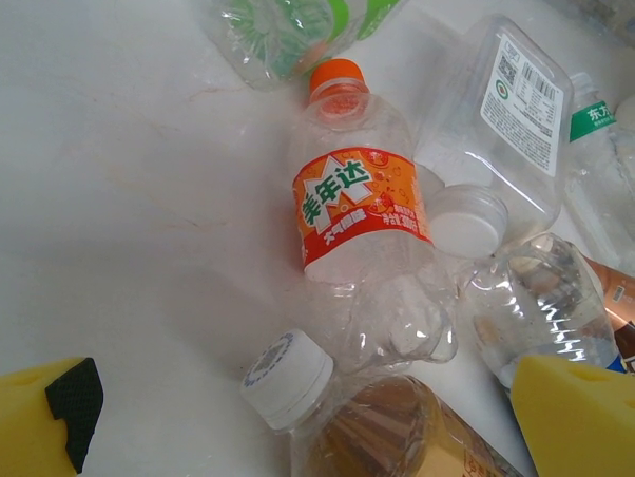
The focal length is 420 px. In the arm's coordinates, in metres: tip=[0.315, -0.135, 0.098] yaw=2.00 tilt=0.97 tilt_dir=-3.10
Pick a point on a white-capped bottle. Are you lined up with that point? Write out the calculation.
White-capped bottle: at (289, 376)
Going straight down, the gripper lands at: (203, 391)
Error right in the image ≈ 0.016 m
Error up in the image ≈ 0.003 m
Image right, in the arm's axes = (cos(yaw), sin(yaw)) = (cos(2.00), sin(2.00)) = (-0.416, 0.909)
Image up, in the arm's axes = (-sin(yaw), cos(yaw)) = (-0.909, -0.416)
Move = error right * image right + error up * image up = 0.016 * (-0.416, 0.909) + 0.003 * (-0.909, -0.416) = (-0.009, 0.013) m
Goal = tip + move = (0.315, -0.135) + (-0.009, 0.013) = (0.306, -0.122) m
Length of the move = sqrt((-0.009)^2 + 0.013^2) = 0.016 m
Lined up (within 0.02 m)? 0.016 < 0.02, so yes
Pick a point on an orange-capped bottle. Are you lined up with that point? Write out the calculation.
Orange-capped bottle: at (361, 196)
Going straight down, the gripper lands at: (203, 391)
Error right in the image ≈ 0.041 m
Error up in the image ≈ 0.069 m
Image right, in the arm's axes = (cos(yaw), sin(yaw)) = (cos(2.00), sin(2.00)) = (-0.416, 0.909)
Image up, in the arm's axes = (-sin(yaw), cos(yaw)) = (-0.909, -0.416)
Move = error right * image right + error up * image up = 0.041 * (-0.416, 0.909) + 0.069 * (-0.909, -0.416) = (-0.080, 0.009) m
Goal = tip + move = (0.315, -0.135) + (-0.080, 0.009) = (0.235, -0.126) m
Length of the move = sqrt((-0.080)^2 + 0.009^2) = 0.081 m
Lined up (within 0.02 m)? 0.081 >= 0.02, so no
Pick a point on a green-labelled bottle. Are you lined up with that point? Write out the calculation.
Green-labelled bottle: at (308, 6)
Going straight down, the gripper lands at: (203, 391)
Error right in the image ≈ 0.017 m
Error up in the image ≈ 0.158 m
Image right, in the arm's axes = (cos(yaw), sin(yaw)) = (cos(2.00), sin(2.00)) = (-0.416, 0.909)
Image up, in the arm's axes = (-sin(yaw), cos(yaw)) = (-0.909, -0.416)
Move = error right * image right + error up * image up = 0.017 * (-0.416, 0.909) + 0.158 * (-0.909, -0.416) = (-0.151, -0.050) m
Goal = tip + move = (0.315, -0.135) + (-0.151, -0.050) = (0.164, -0.185) m
Length of the move = sqrt((-0.151)^2 + (-0.050)^2) = 0.159 m
Lined up (within 0.02 m)? 0.159 >= 0.02, so no
